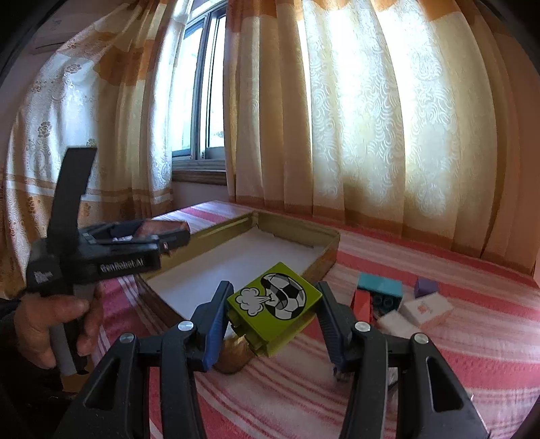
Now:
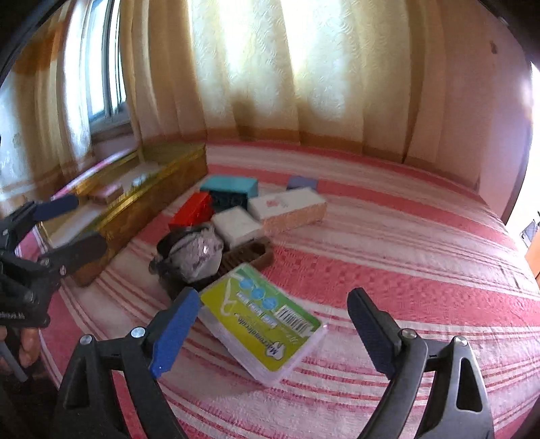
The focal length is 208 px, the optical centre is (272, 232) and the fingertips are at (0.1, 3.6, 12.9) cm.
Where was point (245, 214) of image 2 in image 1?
[403, 318]
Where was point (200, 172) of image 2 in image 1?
[333, 260]
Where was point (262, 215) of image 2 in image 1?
[420, 321]
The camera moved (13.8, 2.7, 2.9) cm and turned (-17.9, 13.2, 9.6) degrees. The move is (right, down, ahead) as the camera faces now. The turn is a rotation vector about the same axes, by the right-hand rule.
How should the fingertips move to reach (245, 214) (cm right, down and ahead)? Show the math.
Match in image 1: (403, 318)
Lens distortion: too large to triangulate
Depth by eye ≈ 20.6 cm
Right of the camera = (x − centre x) × depth / focal length = (245 − 272) × 20.6 / 208 = -2.7 cm
Down from the camera = (y − centre y) × depth / focal length = (214 − 232) × 20.6 / 208 = -1.8 cm
From the fingertips = (right, down, depth) − fingertips = (-2.7, -1.8, 20.6) − (0.1, 3.6, 12.9) = (-2.8, -5.4, 7.7) cm
Would closing now pinch that exact spot? no
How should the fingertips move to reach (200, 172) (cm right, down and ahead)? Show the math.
Match in image 1: (333, 260)
Lens distortion: too large to triangulate
Depth by eye ≈ 31.6 cm
Right of the camera ≈ -11.9 cm
Down from the camera ≈ -9.8 cm
From the fingertips = (right, down, depth) − fingertips = (-11.9, -9.8, 31.6) − (0.1, 3.6, 12.9) = (-12.0, -13.4, 18.7) cm
Would closing now pinch that exact spot? no
